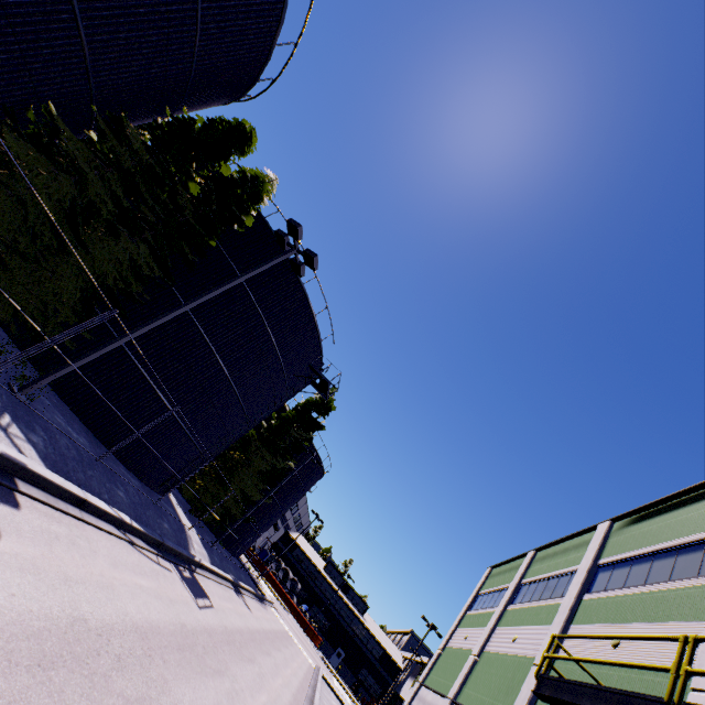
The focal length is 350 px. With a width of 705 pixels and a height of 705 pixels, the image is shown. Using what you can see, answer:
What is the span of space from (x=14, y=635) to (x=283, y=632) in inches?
1272

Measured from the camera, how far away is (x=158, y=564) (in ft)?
36.1

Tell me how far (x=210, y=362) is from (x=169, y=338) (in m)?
2.28

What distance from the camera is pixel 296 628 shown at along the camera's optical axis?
4734 cm

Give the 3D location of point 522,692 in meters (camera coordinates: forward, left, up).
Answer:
(13.75, -6.64, -13.26)

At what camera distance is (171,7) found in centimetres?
921

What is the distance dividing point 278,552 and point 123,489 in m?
63.9

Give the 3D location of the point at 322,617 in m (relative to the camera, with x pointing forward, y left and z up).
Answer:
(62.00, 5.33, -46.60)

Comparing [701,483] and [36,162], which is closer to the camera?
[36,162]

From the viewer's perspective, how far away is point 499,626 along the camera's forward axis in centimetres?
2058

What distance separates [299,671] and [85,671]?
922 inches

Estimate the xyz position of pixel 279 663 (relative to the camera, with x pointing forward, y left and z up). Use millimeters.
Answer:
(17812, 3702, -15725)

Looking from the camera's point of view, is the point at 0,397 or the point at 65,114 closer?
the point at 0,397

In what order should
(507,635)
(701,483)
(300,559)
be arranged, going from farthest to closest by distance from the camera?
(300,559) → (507,635) → (701,483)

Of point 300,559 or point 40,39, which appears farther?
point 300,559

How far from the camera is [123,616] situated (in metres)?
6.72

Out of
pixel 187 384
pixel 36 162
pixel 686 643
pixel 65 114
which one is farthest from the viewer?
pixel 187 384

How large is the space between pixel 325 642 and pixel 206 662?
2662 inches

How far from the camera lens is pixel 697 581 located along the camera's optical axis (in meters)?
10.5

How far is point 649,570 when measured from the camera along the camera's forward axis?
12.9 m

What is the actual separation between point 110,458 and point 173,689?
11.0 m

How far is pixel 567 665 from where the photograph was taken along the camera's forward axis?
12.9 meters

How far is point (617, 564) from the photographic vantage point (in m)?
14.9
